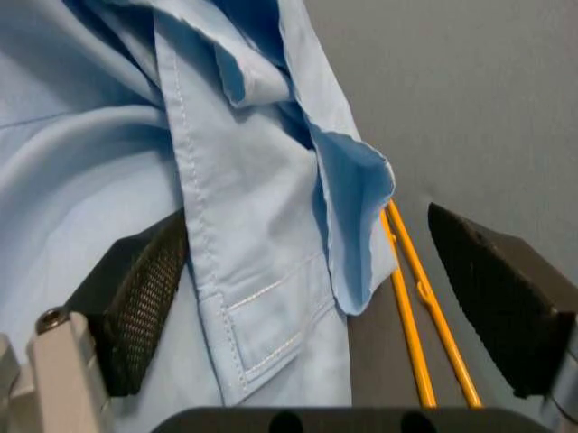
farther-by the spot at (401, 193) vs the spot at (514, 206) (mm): 82
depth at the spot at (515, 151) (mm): 391
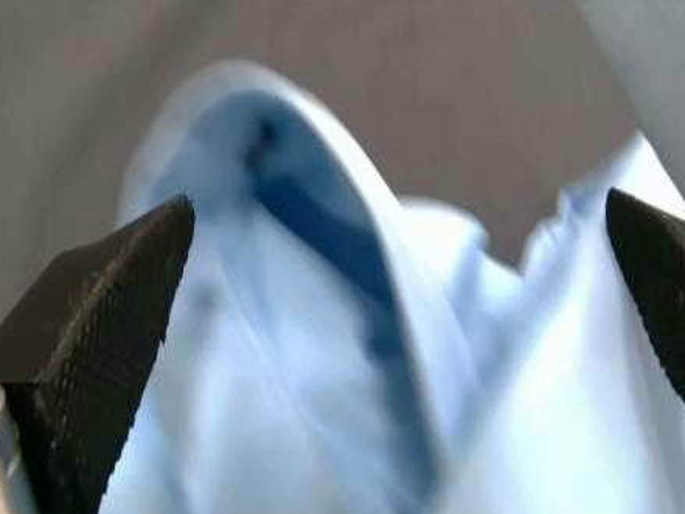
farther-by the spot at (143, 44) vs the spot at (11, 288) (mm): 49
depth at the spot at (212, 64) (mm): 247
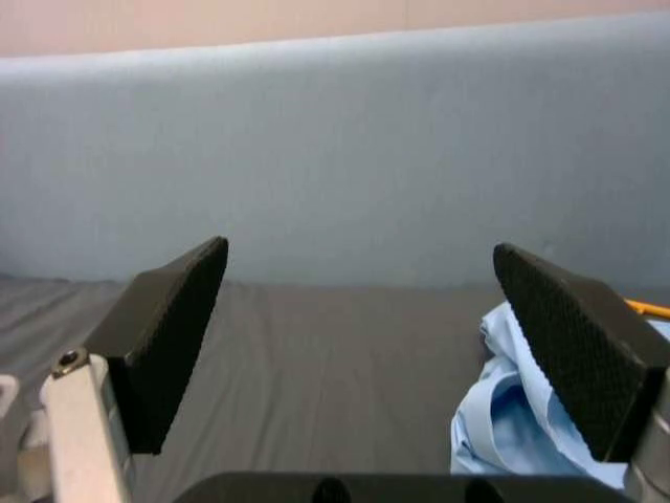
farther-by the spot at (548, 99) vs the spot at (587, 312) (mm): 524
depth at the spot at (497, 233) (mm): 684
